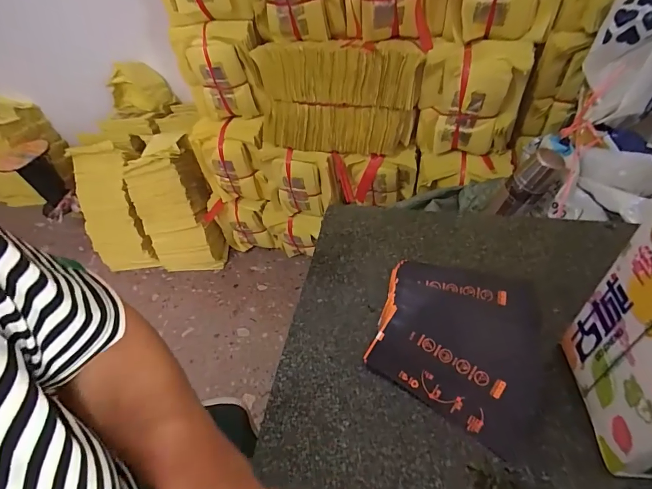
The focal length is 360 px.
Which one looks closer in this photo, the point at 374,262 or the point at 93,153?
the point at 374,262

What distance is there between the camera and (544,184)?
26.29 inches

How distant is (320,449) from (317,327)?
4.29 inches

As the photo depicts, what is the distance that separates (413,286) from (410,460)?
5.80 inches

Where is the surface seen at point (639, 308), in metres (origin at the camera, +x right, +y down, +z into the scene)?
(0.193, 0.039, 0.223)

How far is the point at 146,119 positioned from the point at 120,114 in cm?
17.2

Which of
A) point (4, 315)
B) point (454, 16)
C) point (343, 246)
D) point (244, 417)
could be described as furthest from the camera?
point (454, 16)

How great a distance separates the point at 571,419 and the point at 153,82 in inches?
69.80

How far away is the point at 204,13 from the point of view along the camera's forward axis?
974 mm

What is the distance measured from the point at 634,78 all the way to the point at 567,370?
55.6 centimetres

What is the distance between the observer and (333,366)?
1.084 feet

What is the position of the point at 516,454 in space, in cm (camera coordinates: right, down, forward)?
(14.1, 15.5, 26.8)

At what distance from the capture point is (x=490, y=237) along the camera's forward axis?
418 millimetres

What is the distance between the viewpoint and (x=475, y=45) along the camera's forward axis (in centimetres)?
80.0

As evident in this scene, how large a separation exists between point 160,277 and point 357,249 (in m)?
1.25

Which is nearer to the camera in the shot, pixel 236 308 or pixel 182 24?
pixel 182 24

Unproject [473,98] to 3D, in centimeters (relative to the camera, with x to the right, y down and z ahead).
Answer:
(33.6, -33.3, 82.7)

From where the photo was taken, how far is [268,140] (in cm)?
109.2

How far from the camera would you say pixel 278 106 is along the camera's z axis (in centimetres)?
100.7

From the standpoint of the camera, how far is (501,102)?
83.4 centimetres

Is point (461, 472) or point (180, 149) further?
point (180, 149)

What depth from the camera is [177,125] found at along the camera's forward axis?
144.4 centimetres

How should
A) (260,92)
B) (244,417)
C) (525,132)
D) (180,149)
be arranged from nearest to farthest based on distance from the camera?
(244,417)
(525,132)
(260,92)
(180,149)
